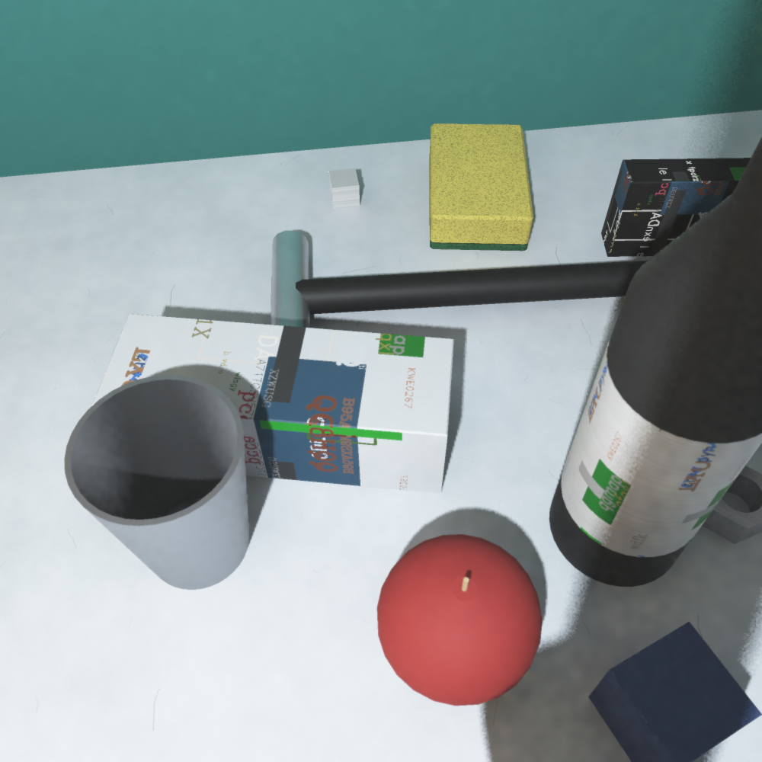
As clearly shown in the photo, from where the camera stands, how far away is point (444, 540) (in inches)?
14.91

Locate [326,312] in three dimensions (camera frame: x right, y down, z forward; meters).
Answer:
(-0.038, -0.048, 0.543)

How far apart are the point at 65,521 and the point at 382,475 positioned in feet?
0.622

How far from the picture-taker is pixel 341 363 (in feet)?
1.454

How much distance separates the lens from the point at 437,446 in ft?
1.391

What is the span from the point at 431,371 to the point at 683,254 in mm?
182

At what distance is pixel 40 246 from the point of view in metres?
0.597

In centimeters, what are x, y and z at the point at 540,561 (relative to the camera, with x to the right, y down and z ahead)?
(9.1, 10.3, 44.0)

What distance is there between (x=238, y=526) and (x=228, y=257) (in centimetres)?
25.5

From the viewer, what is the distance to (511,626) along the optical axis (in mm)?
349

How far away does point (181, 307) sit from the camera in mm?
558

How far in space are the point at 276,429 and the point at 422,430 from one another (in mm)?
81

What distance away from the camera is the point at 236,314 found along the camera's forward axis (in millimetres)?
554

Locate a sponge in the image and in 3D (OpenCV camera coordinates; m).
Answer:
[478,187], at (0.074, -0.146, 0.584)

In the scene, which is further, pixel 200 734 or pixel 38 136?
pixel 38 136

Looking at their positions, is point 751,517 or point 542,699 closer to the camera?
point 542,699

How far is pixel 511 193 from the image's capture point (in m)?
0.579

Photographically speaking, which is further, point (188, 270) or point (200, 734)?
point (188, 270)
